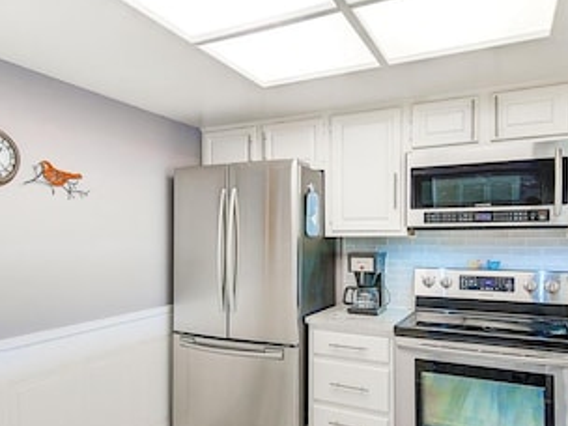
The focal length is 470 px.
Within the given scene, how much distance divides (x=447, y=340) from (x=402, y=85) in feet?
4.38

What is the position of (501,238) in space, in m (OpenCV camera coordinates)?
(1.24, 0.16, 2.86)

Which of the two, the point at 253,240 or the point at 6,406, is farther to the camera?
the point at 253,240

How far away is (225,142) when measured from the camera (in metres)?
3.33

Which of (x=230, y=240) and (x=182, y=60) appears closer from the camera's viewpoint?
(x=182, y=60)

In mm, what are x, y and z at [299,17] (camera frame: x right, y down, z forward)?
(42, -706, 1760)

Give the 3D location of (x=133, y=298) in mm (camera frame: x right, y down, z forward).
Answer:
(-938, 527, 2742)

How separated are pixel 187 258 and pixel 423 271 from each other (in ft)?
4.80

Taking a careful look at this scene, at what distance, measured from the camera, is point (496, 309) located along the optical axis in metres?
2.77

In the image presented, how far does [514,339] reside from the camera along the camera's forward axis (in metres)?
2.23

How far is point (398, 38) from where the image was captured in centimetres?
201

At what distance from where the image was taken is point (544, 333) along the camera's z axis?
7.61 feet

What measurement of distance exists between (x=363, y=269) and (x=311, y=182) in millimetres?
634

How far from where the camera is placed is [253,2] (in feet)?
5.48

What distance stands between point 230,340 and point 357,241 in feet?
3.61

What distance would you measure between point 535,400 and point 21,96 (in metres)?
2.77

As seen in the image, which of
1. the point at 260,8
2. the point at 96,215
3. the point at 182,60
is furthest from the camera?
the point at 96,215

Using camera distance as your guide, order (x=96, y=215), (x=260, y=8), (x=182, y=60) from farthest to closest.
(x=96, y=215)
(x=182, y=60)
(x=260, y=8)

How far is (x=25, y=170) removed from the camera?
212 cm

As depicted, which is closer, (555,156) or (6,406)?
(6,406)

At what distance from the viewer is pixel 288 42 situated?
6.58 ft

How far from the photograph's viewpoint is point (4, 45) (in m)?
1.91

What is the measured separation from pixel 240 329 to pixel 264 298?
0.85ft
